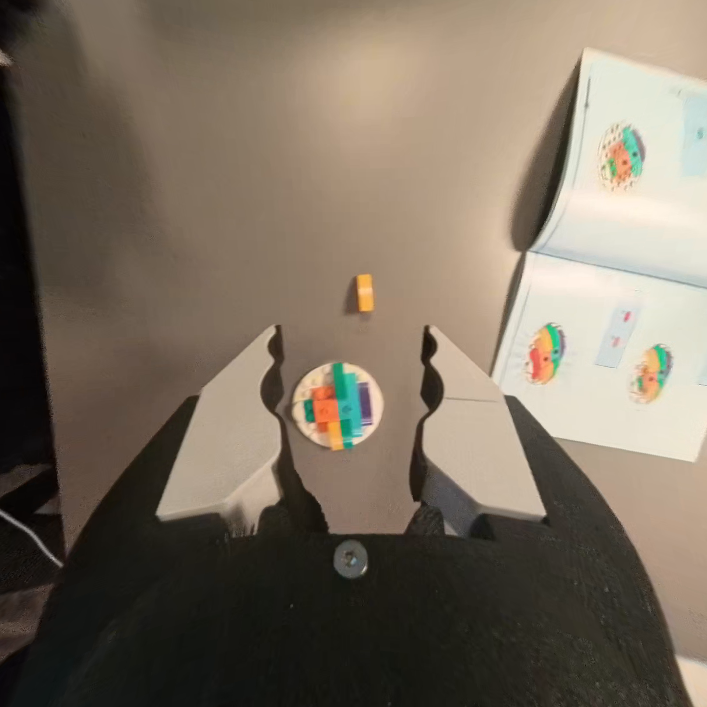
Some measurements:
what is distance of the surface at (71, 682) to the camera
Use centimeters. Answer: Maybe 4 centimeters.
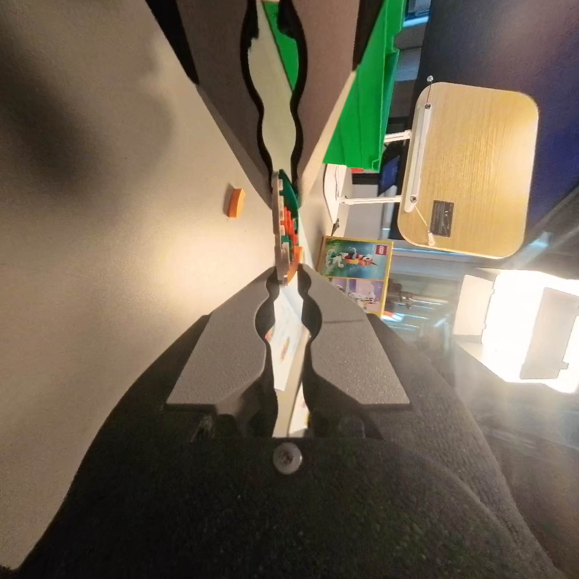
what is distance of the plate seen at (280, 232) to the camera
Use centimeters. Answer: Maybe 11 centimeters.
